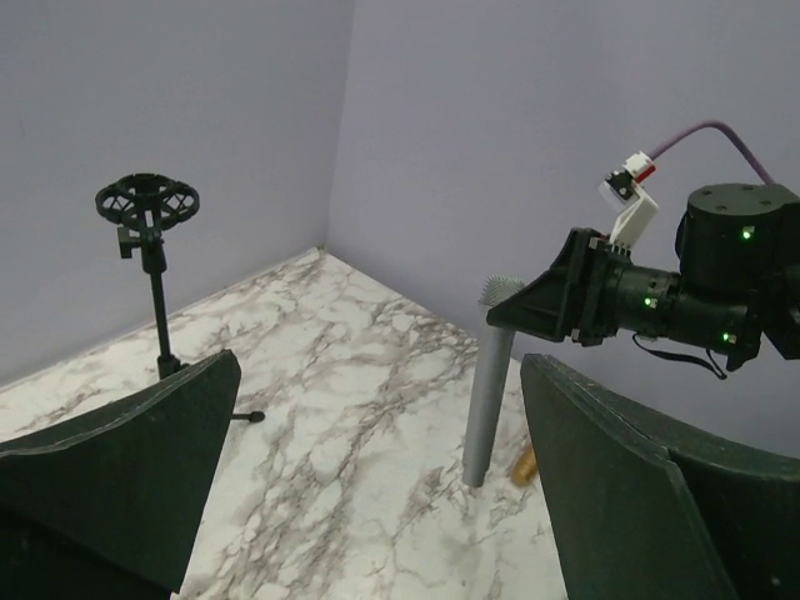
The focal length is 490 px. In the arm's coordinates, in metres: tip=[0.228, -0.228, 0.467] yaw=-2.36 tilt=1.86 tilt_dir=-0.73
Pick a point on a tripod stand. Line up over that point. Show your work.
Tripod stand: pixel (145, 205)
Going straight down, the gripper lands: below the image
Gap right in the image ≈ -0.218 m
Gap up in the image ≈ 0.319 m
Image right, in the arm's axes = (cos(yaw), sin(yaw)) = (cos(-2.36), sin(-2.36)) = (-0.710, -0.704)
Image up, in the arm's axes = (-sin(yaw), cos(yaw)) = (0.704, -0.710)
Move = gap right × image right + gap up × image up = -0.218 × (-0.710, -0.704) + 0.319 × (0.704, -0.710) = (0.379, -0.073) m
Target = tip + move = (0.228, -0.228) + (0.379, -0.073) = (0.607, -0.301) m
Length of the move = √(0.379² + (-0.073)²) = 0.386 m
Lined up already (within 0.02 m)? 0.386 ≥ 0.02, so no
